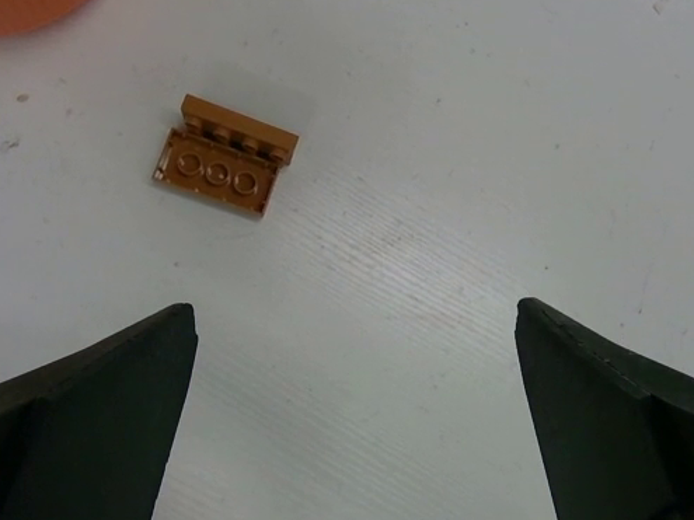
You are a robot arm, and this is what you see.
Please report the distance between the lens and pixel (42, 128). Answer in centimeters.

About 30.9 cm from the camera.

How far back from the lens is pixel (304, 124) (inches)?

Its depth is about 13.2 in.

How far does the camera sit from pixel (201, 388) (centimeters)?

I'd say 31.1 cm.

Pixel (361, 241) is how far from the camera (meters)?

About 0.334 m.

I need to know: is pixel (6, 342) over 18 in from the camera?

no

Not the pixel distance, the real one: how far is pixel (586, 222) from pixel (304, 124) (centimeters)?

19.6 cm

